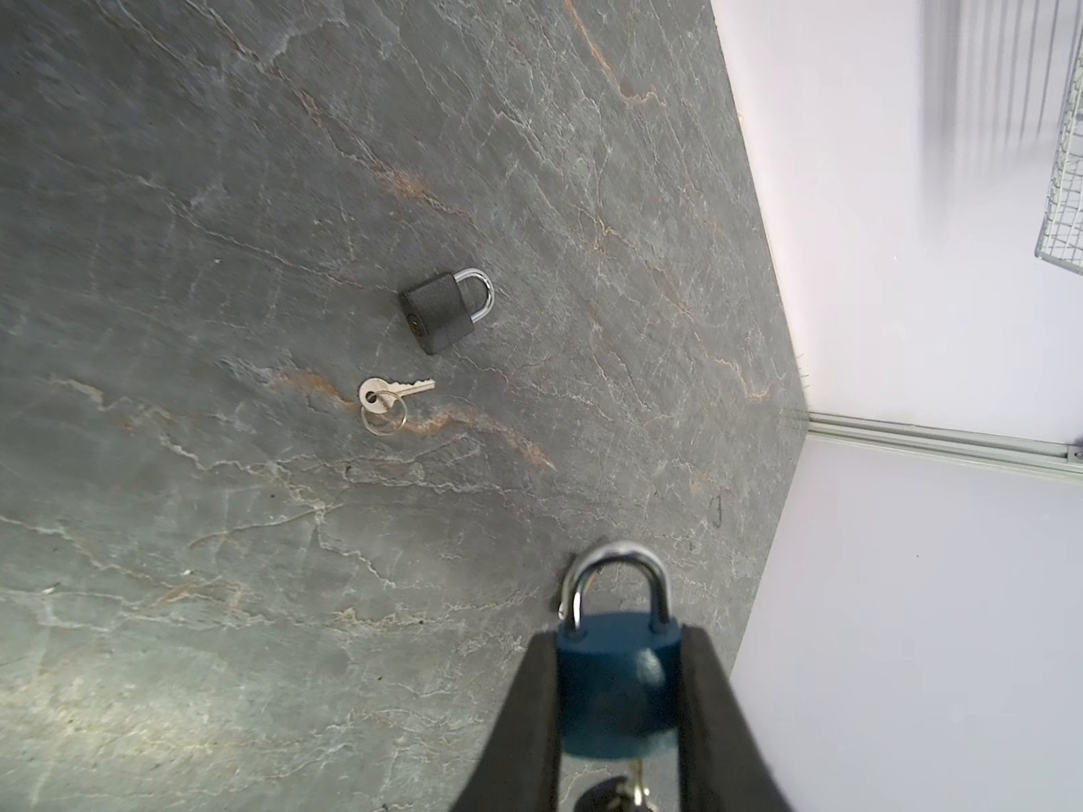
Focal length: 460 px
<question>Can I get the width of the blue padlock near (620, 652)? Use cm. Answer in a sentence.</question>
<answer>The blue padlock near (620, 652) has a width of 2 centimetres.</answer>
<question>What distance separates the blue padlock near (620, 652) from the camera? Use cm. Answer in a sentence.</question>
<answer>Relative to the camera, the blue padlock near (620, 652) sits at a depth of 8 centimetres.</answer>
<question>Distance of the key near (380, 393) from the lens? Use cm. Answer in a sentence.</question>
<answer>The key near (380, 393) lies at roughly 22 centimetres from the camera.</answer>
